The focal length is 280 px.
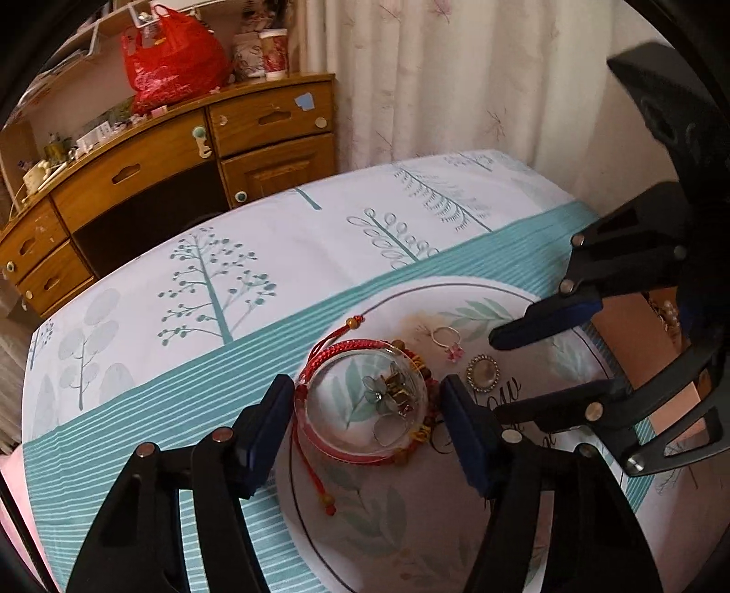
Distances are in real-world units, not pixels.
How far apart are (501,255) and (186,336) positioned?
0.733 ft

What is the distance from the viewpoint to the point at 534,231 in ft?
0.710

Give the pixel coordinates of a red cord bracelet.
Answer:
[315,361]

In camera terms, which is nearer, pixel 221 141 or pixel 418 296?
pixel 418 296

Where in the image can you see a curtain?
(456, 69)

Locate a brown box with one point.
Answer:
(639, 347)

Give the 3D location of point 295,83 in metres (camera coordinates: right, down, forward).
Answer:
(-0.174, -0.576, 0.529)

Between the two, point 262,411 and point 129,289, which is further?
point 129,289

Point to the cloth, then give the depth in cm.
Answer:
[274,256], 18.5 cm

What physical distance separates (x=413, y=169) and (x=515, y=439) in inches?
10.99

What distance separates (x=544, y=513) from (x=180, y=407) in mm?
190

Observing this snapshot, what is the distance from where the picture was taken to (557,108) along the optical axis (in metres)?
0.253

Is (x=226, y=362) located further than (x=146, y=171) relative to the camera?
No

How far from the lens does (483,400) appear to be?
125mm

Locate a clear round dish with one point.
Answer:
(363,404)

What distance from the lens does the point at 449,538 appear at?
0.086 m

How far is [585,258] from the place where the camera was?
0.102m

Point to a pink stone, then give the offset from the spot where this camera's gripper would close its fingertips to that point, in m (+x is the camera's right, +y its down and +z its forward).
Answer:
[447, 340], offset (0.046, -0.018, 0.017)

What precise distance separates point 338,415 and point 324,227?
13.9 cm

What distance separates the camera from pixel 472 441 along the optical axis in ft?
0.255

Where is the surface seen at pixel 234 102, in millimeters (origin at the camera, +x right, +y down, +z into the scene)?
(-314, -505, 492)

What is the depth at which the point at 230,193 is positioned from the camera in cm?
67.1

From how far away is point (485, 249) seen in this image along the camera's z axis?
0.641ft
